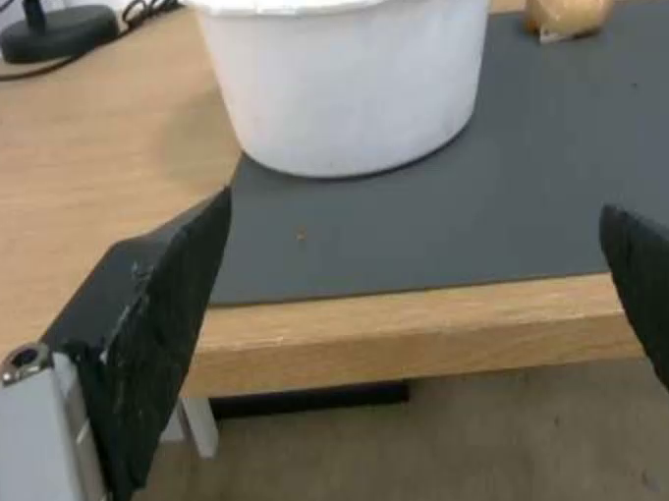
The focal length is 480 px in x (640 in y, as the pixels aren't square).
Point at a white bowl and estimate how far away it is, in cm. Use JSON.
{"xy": [346, 36], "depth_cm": 25.3}
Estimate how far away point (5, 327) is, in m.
0.239
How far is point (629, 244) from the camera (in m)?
0.114
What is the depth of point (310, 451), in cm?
115.6
